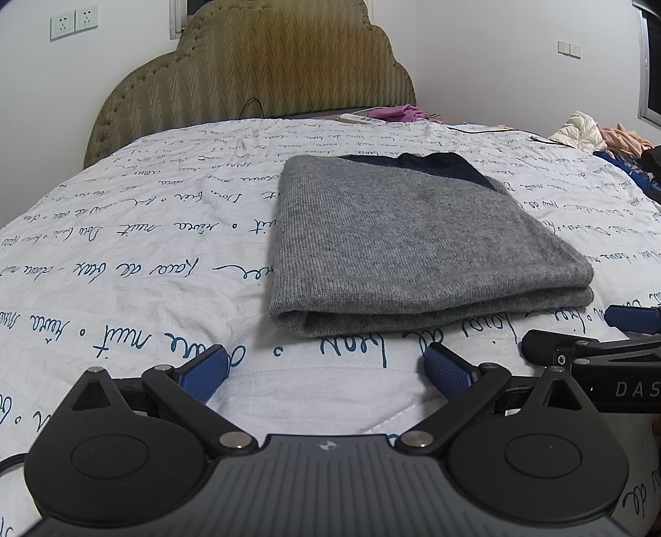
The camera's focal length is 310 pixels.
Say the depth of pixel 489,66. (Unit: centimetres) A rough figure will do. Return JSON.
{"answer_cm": 149}
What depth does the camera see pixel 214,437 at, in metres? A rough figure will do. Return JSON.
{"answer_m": 0.06}
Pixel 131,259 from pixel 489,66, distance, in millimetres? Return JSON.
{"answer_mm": 2241}
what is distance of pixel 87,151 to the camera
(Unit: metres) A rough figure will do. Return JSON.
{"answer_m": 0.68}
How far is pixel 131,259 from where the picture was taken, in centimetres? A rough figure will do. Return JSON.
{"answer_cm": 20}
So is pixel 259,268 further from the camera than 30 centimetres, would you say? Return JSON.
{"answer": false}
